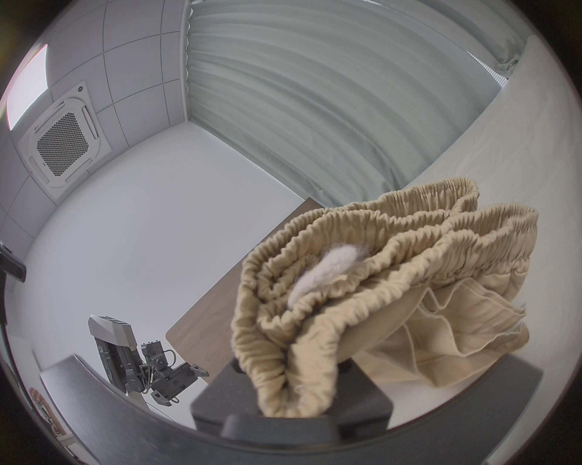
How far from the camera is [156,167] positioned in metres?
1.240

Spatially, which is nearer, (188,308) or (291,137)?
(188,308)

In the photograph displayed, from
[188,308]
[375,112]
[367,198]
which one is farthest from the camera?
[367,198]

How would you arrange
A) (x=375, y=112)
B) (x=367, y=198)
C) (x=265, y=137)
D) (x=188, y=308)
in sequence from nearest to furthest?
1. (x=375, y=112)
2. (x=188, y=308)
3. (x=367, y=198)
4. (x=265, y=137)

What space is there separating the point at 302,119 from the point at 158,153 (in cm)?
162.8

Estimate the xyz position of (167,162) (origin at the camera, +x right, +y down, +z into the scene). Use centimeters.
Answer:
(-127.7, -73.5, 129.4)

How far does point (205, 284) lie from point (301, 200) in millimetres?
1045

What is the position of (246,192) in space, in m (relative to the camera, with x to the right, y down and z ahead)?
(-0.386, -0.355, 1.326)

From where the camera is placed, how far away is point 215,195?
1.241 metres

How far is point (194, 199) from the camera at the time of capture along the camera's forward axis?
3.865 ft

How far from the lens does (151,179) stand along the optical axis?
3.810ft

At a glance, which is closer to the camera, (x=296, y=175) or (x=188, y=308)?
(x=188, y=308)

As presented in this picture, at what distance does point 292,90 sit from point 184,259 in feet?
4.477

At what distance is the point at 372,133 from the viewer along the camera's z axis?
2.529ft

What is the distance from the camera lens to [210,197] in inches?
48.05

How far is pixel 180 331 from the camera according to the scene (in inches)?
27.77

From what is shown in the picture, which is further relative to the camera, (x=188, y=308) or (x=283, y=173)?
(x=283, y=173)

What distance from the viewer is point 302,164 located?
1.221 m

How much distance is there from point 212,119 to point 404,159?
1894mm

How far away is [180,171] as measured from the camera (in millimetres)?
1272

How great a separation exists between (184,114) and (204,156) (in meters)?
0.986

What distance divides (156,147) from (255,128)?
4.204ft

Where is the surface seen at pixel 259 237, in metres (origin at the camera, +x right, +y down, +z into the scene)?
(-0.227, 0.029, 1.160)
